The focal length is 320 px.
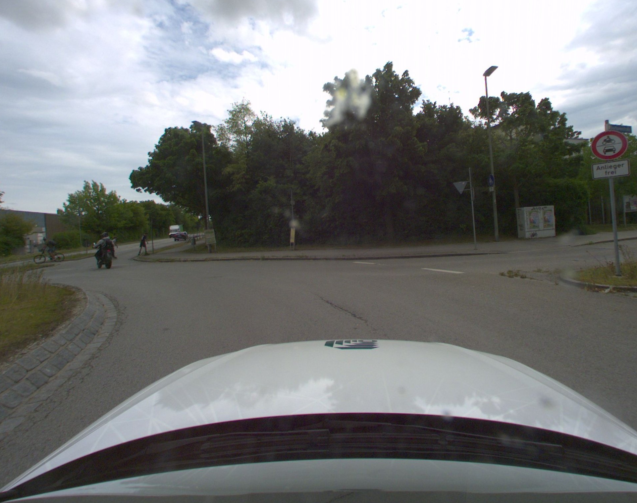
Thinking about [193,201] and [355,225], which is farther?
[193,201]

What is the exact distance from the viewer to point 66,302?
6628 millimetres

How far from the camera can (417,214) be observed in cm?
1716

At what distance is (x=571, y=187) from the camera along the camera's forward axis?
1547 cm

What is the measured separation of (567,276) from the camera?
6.38 m

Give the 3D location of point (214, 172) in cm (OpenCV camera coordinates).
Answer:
(-751, -578, 2384)

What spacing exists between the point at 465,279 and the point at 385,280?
72.8 inches

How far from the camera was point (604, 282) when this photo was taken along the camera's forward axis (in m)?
5.71

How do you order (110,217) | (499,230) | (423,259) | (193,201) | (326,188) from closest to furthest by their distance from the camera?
(423,259) → (499,230) → (326,188) → (193,201) → (110,217)

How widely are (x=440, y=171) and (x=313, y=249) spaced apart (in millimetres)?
7924

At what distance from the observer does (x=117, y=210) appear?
6200 centimetres

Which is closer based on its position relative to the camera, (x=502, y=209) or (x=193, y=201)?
(x=502, y=209)

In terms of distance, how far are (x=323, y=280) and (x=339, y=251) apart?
6.99 metres

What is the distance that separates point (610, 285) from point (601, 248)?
7481 mm

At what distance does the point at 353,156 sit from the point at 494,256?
25.0ft

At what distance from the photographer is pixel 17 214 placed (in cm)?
4225

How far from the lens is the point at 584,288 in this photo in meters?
5.57

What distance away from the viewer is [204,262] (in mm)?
16352

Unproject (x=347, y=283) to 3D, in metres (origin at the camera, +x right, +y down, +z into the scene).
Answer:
(0.74, 0.75, 7.74)

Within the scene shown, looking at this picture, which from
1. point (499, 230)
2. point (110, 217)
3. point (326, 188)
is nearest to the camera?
point (499, 230)

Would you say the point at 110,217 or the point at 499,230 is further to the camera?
the point at 110,217

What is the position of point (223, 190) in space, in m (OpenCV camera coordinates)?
(-6.60, -4.27, 23.13)

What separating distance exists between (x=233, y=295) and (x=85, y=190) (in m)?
65.1
